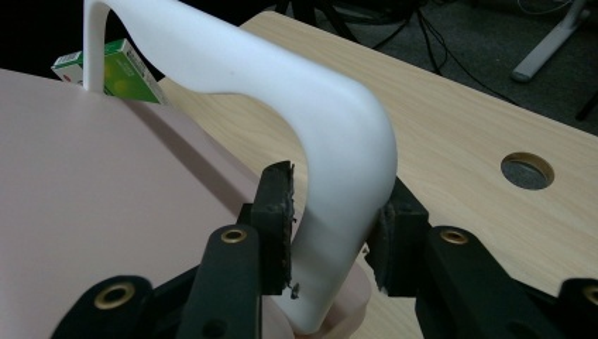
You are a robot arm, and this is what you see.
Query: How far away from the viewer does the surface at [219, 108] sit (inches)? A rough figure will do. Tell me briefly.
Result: Roughly 19 inches from the viewpoint.
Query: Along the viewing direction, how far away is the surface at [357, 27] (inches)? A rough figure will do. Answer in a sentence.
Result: That's 63 inches.
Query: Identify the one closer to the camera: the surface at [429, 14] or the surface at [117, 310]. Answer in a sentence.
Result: The surface at [117, 310] is in front.
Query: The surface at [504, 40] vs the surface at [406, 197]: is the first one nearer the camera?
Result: No.
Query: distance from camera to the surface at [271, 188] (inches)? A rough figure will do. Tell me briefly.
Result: 3 inches from the camera.
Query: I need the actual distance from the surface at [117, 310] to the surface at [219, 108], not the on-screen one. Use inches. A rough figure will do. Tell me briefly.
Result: 18 inches
